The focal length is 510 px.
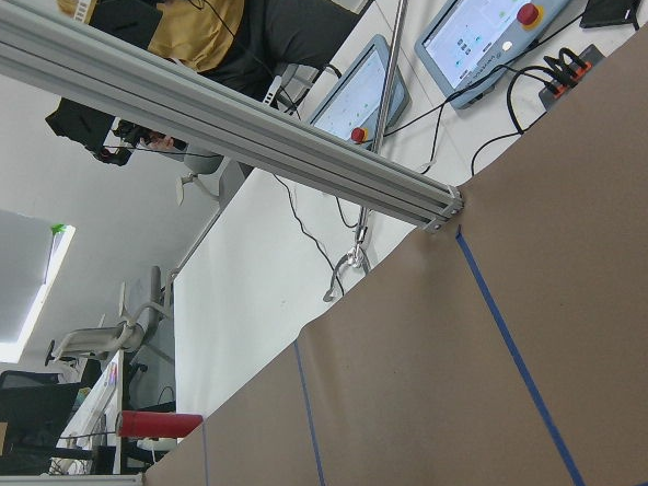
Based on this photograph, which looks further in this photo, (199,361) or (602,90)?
(199,361)

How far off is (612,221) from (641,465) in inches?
9.25

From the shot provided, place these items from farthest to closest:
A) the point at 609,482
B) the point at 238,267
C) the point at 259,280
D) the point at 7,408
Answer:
the point at 7,408 > the point at 238,267 > the point at 259,280 > the point at 609,482

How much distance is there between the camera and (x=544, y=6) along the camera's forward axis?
75.2cm

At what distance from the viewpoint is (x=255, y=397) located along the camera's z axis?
1.01 meters

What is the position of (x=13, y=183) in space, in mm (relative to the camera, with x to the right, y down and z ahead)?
(-1756, -338, 2838)

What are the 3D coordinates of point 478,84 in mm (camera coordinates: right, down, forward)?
(249, -255, 822)

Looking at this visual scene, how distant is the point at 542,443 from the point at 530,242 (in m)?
0.22

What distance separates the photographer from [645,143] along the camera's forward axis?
52.0cm

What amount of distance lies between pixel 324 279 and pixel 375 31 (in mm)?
573

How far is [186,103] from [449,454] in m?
0.51

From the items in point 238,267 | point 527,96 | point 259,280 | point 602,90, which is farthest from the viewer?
point 238,267

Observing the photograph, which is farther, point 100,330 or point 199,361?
point 100,330

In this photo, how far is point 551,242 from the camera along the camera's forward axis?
0.58 m

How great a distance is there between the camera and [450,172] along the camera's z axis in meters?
0.87

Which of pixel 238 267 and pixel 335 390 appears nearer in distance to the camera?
pixel 335 390

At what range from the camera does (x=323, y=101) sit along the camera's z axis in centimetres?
120.9

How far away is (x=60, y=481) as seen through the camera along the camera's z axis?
4.102 ft

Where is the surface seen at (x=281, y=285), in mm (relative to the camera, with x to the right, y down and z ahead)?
(-103, 103, 1235)

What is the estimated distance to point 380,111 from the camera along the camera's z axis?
0.98 meters

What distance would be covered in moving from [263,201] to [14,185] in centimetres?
215.0

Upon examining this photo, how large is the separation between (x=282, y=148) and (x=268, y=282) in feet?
2.57

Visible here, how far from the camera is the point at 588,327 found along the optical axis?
523 millimetres
